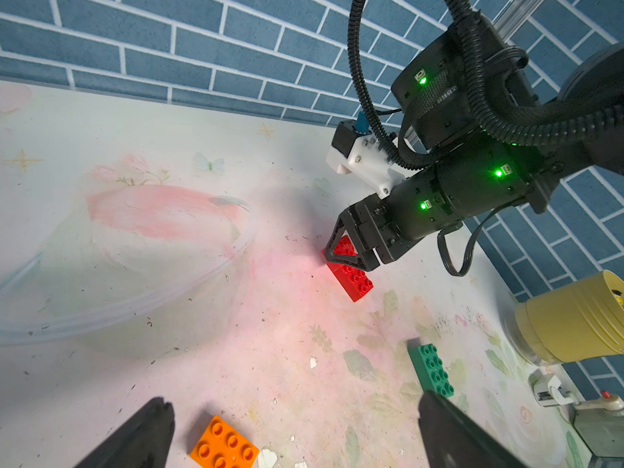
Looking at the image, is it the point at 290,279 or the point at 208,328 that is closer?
the point at 208,328

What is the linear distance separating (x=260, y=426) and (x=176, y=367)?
9.4 centimetres

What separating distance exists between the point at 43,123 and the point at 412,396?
21.10 inches

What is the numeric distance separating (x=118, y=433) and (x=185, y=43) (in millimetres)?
438

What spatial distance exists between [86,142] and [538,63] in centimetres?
79.1

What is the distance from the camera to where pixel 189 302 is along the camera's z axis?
0.858ft

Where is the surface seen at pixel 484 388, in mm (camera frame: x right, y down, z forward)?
(263, 221, 406)

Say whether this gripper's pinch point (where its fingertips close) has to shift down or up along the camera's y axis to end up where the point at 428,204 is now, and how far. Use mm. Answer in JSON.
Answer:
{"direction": "up", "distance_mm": 78}

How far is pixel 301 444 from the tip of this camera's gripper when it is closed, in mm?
206

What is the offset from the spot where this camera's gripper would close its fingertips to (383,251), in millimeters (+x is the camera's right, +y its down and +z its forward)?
(74, -39, 167)

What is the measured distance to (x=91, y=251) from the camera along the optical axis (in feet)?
0.794

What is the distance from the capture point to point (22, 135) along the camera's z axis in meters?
0.267

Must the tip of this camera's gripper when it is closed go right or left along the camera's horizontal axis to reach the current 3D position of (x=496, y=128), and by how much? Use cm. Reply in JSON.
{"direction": "right", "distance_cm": 11.7}

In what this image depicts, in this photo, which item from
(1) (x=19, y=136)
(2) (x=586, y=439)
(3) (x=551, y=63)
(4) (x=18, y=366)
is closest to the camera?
(4) (x=18, y=366)

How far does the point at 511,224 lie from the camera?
2.075 feet

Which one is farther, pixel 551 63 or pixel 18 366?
pixel 551 63

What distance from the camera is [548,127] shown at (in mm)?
157

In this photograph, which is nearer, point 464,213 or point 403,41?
point 464,213

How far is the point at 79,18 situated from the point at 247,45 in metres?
0.201

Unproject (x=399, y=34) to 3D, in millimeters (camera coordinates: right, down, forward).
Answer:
(154, -333, 505)

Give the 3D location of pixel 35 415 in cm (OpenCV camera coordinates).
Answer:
(-20.2, 12.4, 17.0)

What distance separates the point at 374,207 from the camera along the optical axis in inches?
10.50

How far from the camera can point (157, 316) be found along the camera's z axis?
241 millimetres

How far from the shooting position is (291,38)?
425 mm

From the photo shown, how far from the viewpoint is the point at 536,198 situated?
7.47 inches

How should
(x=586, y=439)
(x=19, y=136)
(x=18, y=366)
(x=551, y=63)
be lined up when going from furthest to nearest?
(x=551, y=63), (x=586, y=439), (x=19, y=136), (x=18, y=366)

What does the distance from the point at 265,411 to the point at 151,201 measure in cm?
25.0
